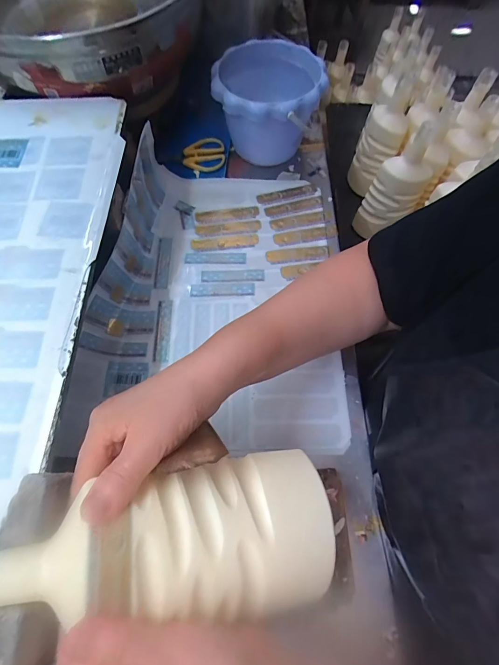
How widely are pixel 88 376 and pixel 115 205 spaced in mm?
189

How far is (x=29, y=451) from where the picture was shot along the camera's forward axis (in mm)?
268

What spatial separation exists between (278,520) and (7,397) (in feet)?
0.751

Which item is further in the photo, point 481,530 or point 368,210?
point 368,210

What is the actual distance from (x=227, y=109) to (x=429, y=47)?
147.6 centimetres

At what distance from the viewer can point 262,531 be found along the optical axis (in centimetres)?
24.1

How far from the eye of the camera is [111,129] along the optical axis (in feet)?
1.303

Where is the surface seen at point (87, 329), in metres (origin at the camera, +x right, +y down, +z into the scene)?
(-0.181, -0.003, 0.402)

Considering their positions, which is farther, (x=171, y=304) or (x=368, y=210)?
(x=368, y=210)

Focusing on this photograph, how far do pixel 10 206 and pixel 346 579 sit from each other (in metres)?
0.472

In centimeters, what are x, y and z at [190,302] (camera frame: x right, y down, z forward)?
(-7.5, -3.8, 45.8)

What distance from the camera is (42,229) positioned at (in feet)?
1.142

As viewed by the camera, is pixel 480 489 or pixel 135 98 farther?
pixel 135 98

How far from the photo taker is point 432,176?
683 millimetres

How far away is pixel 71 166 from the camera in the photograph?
38.0cm

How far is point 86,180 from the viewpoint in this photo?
0.371 metres

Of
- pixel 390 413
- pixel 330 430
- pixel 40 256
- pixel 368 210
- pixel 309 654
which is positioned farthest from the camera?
pixel 368 210

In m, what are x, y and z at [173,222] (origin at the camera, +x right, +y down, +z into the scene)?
(-0.108, -0.158, 0.515)

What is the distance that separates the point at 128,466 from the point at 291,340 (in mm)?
152

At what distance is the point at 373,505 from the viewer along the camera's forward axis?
36.4 centimetres

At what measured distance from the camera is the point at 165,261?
48.6cm

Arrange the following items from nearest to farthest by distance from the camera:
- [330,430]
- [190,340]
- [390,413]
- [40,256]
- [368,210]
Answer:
1. [390,413]
2. [40,256]
3. [330,430]
4. [190,340]
5. [368,210]

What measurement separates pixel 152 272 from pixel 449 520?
409 mm
